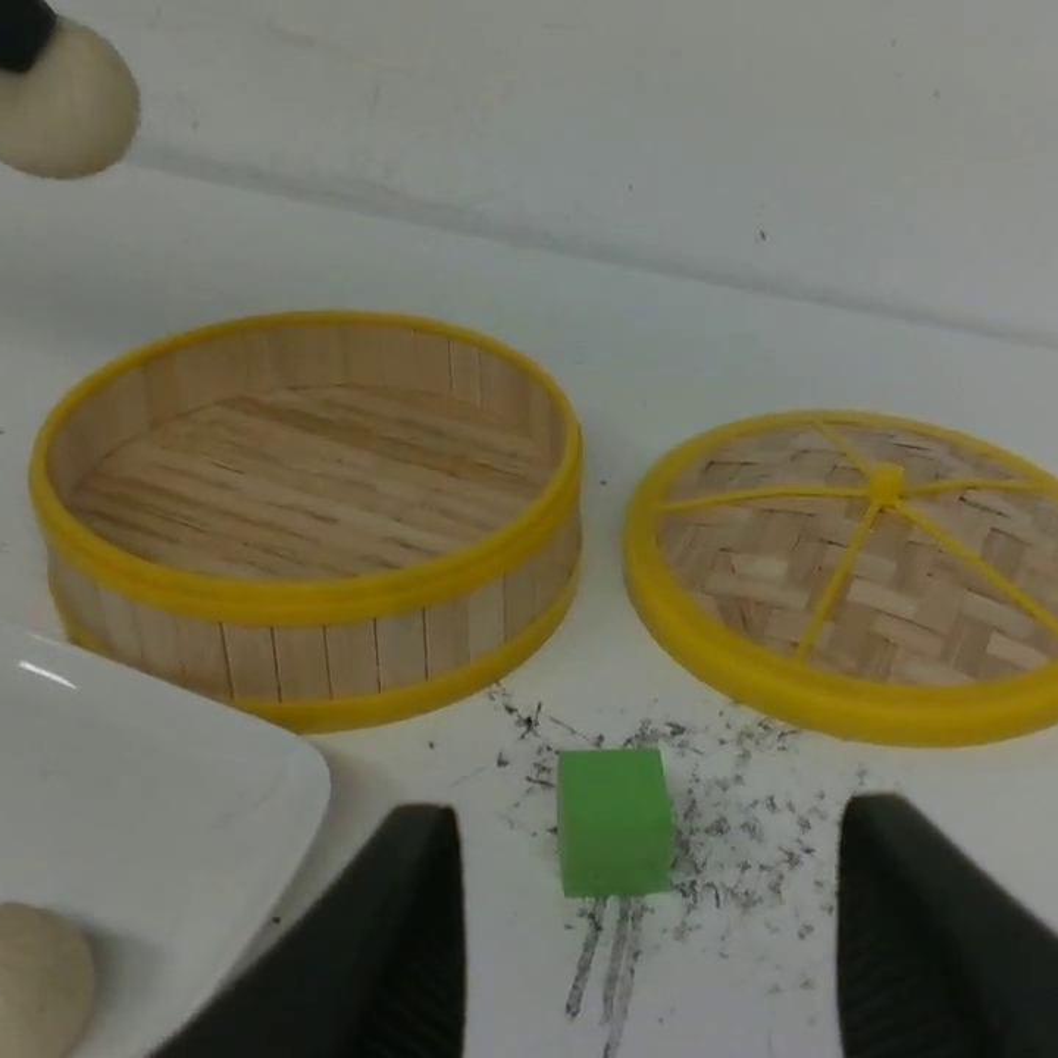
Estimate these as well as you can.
If you trim the photo inward from its right edge, which gets cut off first, the green cube near (613,788) or the woven lid?
Options: the green cube | the woven lid
the woven lid
An instruction says 'move ___ from the green cube near (613,788) to reach the woven lid' in the camera's view. Which word would make it wrong, left or right?
Options: left | right
left
